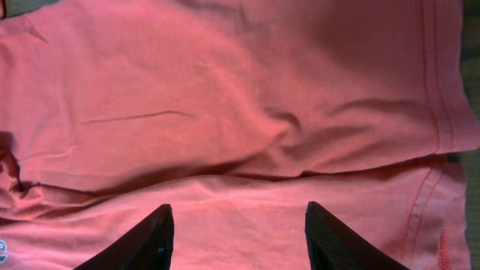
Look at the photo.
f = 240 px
Q1. In the approach direction, what's the distance between the fingertips and the coral cloth at x=162, y=90?
A) 0.491 metres B) 0.906 metres C) 0.266 metres D) 0.144 metres
A1. D) 0.144 metres

Q2. So if I just push forward from here, do I pass within 0.05 metres of the coral cloth at x=162, y=90?
A) No B) Yes
A2. A) No

